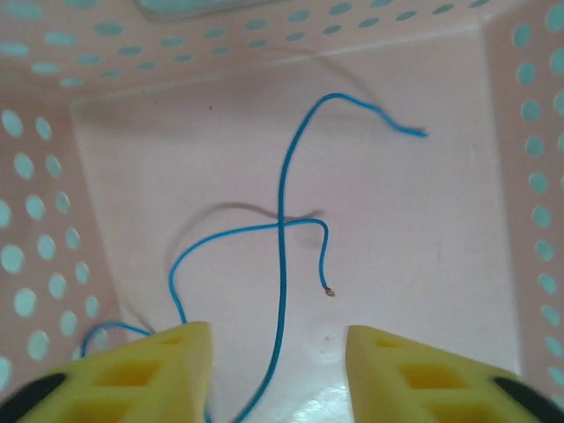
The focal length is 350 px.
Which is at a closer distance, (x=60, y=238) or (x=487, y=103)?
(x=60, y=238)

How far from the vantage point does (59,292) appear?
0.415ft

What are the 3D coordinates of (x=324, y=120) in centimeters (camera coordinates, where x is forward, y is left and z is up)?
(15.7, -2.2, 4.3)

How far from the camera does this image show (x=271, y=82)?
154 millimetres

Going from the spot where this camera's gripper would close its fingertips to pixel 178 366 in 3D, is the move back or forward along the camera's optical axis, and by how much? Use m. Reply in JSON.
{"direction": "back", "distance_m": 0.025}

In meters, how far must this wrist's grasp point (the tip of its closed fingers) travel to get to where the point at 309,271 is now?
0.074

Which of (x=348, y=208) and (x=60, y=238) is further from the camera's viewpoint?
(x=348, y=208)

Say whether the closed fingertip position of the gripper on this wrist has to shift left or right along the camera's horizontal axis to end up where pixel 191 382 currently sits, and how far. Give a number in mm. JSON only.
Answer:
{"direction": "left", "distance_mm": 20}

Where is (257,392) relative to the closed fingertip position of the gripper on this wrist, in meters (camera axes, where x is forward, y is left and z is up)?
(0.079, 0.010, -0.055)

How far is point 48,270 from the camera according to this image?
123 mm

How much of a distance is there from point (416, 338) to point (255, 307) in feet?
0.269

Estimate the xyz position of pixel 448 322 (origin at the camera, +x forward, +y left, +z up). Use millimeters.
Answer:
(171, -85, -54)

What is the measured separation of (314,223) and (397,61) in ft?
0.269

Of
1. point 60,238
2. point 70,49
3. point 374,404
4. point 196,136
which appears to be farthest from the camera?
point 196,136

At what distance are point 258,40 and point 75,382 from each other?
0.123 m

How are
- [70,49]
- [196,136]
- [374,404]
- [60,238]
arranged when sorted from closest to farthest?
[374,404] < [70,49] < [60,238] < [196,136]

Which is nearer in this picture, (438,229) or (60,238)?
(60,238)

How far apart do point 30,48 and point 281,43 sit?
0.085 metres

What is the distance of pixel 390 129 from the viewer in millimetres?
158

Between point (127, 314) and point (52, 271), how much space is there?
48 millimetres

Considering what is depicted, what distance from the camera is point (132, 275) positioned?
16.2cm

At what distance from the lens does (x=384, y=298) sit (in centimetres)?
16.8

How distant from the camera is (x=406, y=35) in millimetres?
151

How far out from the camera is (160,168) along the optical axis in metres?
0.157

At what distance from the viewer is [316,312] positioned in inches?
6.63

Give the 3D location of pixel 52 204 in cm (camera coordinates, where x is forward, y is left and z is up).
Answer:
(13.0, 8.5, 0.4)

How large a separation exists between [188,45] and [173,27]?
0.014 m
